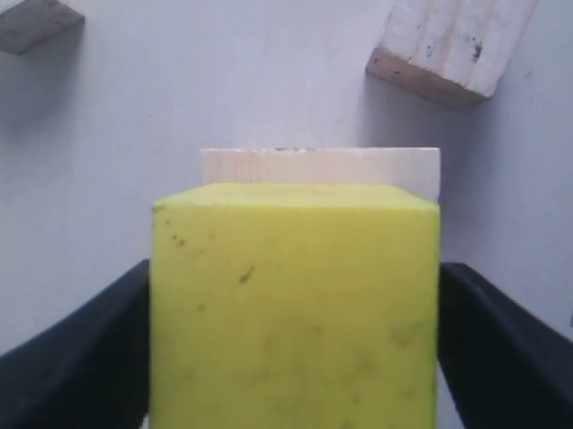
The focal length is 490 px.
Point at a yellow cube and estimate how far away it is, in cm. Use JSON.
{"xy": [294, 292], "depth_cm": 9.6}
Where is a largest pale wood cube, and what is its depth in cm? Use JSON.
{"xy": [461, 12], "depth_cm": 19.0}
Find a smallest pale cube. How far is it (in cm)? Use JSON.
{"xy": [30, 7], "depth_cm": 21.2}
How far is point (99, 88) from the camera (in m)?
0.244
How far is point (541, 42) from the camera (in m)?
0.238
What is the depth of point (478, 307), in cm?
9.6
